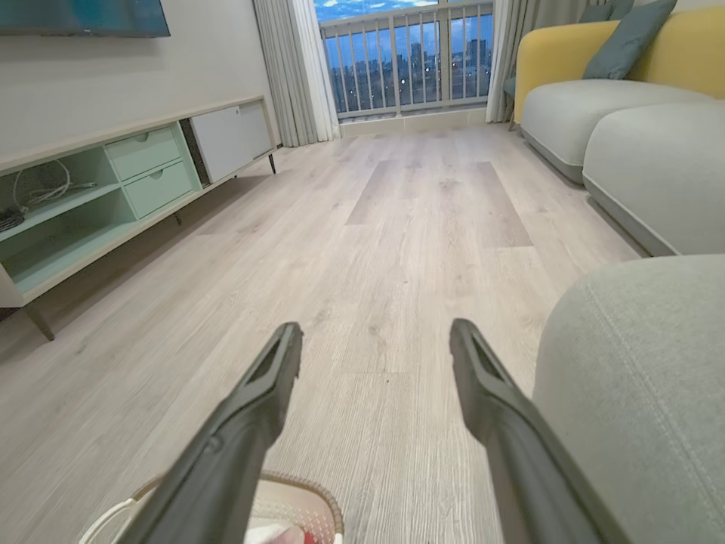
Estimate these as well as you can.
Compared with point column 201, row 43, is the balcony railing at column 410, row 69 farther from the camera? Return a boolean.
true
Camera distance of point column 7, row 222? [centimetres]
around 109.8 cm
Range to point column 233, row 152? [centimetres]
around 213.9 cm
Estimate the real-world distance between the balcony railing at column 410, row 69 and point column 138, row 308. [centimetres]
around 339.3 cm
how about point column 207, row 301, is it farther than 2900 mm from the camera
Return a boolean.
false
